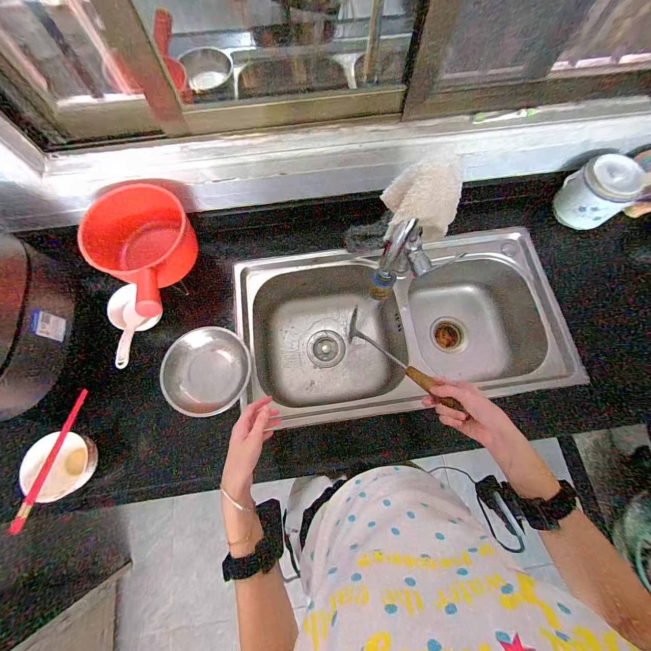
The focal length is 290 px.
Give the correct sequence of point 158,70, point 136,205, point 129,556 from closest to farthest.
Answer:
point 158,70, point 136,205, point 129,556

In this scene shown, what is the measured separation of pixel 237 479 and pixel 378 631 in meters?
0.218

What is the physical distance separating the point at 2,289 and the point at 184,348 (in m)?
0.285

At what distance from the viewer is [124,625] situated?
44.04 inches

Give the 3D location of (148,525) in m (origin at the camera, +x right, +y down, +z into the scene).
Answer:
(-0.751, 0.850, 1.237)

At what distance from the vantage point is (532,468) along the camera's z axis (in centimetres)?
36.6

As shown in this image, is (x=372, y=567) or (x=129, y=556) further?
(x=129, y=556)

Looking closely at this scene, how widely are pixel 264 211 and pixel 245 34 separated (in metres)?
0.792

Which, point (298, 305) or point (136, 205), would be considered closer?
point (136, 205)

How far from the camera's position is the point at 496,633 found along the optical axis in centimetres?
20.9

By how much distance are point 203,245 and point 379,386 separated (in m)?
0.571

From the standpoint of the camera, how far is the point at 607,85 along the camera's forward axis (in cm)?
59.5

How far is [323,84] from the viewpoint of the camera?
38.21 inches

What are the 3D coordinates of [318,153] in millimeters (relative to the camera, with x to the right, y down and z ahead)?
(-15, -367, 621)

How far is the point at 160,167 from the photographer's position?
58.4 centimetres

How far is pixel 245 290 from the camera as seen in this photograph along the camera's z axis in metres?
0.704

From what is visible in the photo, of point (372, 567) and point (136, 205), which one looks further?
point (136, 205)

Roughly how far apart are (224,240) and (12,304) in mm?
390

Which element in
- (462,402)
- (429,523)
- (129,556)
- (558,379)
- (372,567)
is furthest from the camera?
(129,556)

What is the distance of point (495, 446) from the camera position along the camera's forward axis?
39.1 centimetres

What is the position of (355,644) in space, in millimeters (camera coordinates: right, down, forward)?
(21, 229, 209)

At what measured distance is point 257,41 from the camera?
1007 millimetres

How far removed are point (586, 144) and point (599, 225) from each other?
0.192 m
